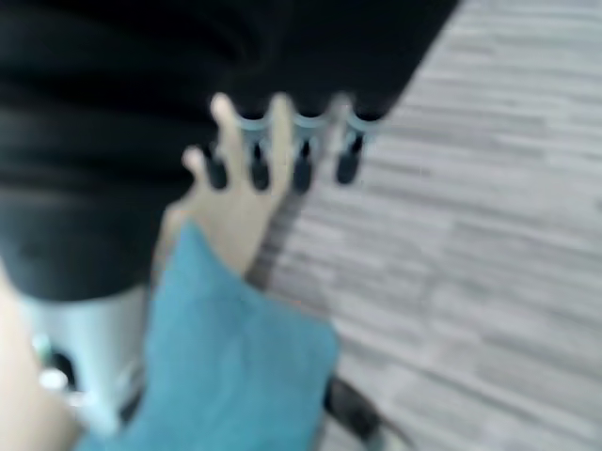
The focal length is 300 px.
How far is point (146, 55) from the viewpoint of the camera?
1.97 inches

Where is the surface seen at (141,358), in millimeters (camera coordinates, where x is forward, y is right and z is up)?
(127, -62, -50)

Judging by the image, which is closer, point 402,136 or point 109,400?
point 109,400

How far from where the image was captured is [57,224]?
0.07 metres

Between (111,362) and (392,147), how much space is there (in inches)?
32.48

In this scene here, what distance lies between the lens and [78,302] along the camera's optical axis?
8.0 cm

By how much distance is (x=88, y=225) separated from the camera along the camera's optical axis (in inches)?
2.63

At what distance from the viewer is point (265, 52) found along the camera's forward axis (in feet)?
0.21

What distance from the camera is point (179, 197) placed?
0.08m

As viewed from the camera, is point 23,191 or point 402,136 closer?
point 23,191

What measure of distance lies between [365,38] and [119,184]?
62 millimetres

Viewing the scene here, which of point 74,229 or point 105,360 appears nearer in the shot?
point 74,229

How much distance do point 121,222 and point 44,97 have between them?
0.093ft

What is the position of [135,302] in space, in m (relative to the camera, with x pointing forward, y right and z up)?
(0.093, -0.047, -0.019)

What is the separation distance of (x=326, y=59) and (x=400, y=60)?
18 mm

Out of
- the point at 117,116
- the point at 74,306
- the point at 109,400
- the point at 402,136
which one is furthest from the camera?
the point at 402,136

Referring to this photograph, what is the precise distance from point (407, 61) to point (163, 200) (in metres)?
0.07

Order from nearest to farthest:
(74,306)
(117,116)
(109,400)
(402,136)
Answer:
1. (117,116)
2. (74,306)
3. (109,400)
4. (402,136)

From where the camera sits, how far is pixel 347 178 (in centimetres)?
14.1

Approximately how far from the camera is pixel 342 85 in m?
0.08

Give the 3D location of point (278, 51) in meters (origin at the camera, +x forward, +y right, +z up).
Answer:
(0.066, -0.002, 0.042)

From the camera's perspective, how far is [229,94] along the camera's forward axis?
79 mm

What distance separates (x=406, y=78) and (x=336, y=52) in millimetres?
23
